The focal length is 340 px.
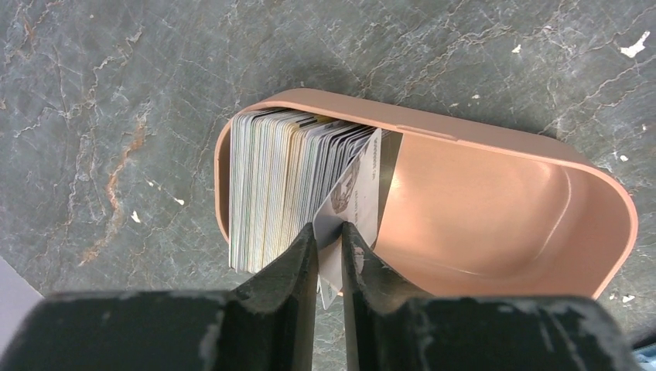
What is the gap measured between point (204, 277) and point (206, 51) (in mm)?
173

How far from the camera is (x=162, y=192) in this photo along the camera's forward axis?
0.238m

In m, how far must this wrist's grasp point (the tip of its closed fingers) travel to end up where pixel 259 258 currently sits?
0.045

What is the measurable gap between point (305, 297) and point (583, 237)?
0.500 feet

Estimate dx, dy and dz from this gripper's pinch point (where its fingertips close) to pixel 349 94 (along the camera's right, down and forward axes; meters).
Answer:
(0.010, -0.068, 0.029)

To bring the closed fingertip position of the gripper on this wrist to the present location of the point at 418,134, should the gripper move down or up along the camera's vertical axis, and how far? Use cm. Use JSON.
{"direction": "up", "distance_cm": 4.0}

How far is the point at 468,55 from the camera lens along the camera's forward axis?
158 mm

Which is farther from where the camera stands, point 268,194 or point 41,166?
point 41,166

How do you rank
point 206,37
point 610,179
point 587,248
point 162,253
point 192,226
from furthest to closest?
1. point 162,253
2. point 192,226
3. point 206,37
4. point 587,248
5. point 610,179

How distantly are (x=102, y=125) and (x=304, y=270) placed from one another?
21.0 centimetres

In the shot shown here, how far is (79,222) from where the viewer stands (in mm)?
274

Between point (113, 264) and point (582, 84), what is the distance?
35.4 centimetres

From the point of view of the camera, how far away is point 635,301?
19.5 cm

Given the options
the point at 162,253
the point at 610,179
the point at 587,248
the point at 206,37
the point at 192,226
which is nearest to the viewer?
the point at 610,179

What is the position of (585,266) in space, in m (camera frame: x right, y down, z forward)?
(0.121, 0.038, 0.158)

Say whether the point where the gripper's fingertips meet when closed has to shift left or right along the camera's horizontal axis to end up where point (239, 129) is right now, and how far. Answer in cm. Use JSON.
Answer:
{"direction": "left", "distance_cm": 3.7}

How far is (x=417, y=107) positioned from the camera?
17.3cm

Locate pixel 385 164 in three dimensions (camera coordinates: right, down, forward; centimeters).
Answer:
(2.8, -1.2, 17.8)

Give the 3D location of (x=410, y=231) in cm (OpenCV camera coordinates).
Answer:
(4.6, 2.7, 20.2)

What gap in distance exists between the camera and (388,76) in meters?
0.170

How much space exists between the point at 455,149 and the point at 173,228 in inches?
8.14

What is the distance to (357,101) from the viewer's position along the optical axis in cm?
16.7

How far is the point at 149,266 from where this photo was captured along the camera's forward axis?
27.8cm

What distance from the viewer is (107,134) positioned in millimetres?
226

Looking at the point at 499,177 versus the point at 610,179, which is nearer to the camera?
the point at 610,179

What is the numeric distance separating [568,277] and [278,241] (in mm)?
148
